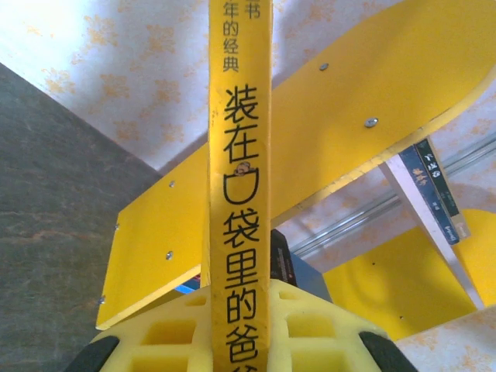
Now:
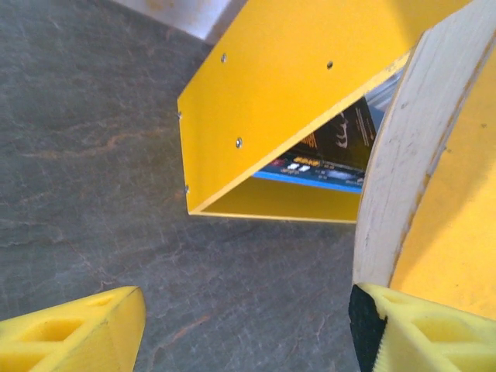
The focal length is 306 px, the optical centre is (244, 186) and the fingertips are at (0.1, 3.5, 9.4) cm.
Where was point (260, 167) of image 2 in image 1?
[182, 281]
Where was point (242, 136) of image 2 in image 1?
[174, 250]
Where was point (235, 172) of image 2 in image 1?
[158, 284]
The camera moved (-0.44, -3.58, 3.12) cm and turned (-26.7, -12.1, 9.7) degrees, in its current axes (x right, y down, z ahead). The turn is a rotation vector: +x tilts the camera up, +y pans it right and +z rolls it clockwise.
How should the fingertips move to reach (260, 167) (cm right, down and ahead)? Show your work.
In image 1: (182, 281)
Lens distortion: small
Corrected for the turn = (182, 281) rotated by (26.7, 12.1, -9.7) degrees = (253, 138)
Parallax in y = 138 - 167 = -29 px
Pixels from centre = 138 - 186 = -48 px
Depth = (focal length × move down - pixels from centre × move ahead) / parallax = (306 × (-3.58) - (-48) × 3.12) / (-29) = (-1095.48 - (-149.76)) / (-29) = -945.72 / (-29) = 32.6 cm
Right of the camera = (x - centre x) × depth / focal length = (260 - 244) × 32.6 / 306 = 1.7 cm
Down from the camera = (y - centre y) × depth / focal length = (167 - 186) × 32.6 / 306 = -2.0 cm
From the fingertips = (right, down, depth) - fingertips = (1.7, -2.0, 32.6) - (0.1, 3.5, 9.4) = (1.6, -5.5, 23.2) cm
Between the fingers? no
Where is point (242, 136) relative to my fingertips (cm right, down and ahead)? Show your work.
In image 1: (174, 250)
Lens distortion: small
Corrected for the turn = (174, 250) rotated by (26.7, 12.1, -9.7) degrees = (240, 110)
Parallax in y = 110 - 136 = -26 px
Pixels from centre = 110 - 186 = -76 px
Depth = (focal length × move down - pixels from centre × move ahead) / parallax = (306 × (-3.58) - (-76) × 3.12) / (-26) = (-1095.48 - (-237.12)) / (-26) = -858.36 / (-26) = 33.0 cm
Right of the camera = (x - centre x) × depth / focal length = (242 - 244) × 33.0 / 306 = -0.2 cm
Down from the camera = (y - centre y) × depth / focal length = (136 - 186) × 33.0 / 306 = -5.4 cm
From the fingertips = (right, down, depth) - fingertips = (-0.2, -5.4, 33.0) - (0.1, 3.5, 9.4) = (-0.3, -8.9, 23.6) cm
Between the fingers? no
